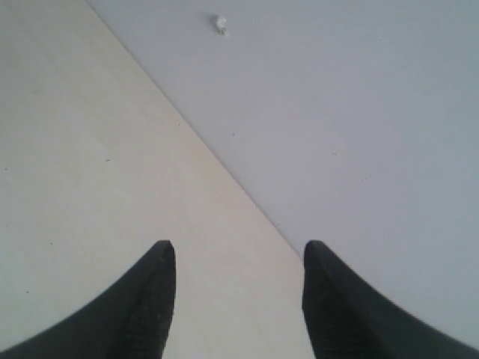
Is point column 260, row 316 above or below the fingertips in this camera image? Below
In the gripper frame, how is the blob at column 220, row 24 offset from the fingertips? Left 1.4 centimetres; up 7.5 centimetres; forward 30.2 centimetres
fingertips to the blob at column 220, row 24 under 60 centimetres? Yep
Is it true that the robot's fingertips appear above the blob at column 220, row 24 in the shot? Nope
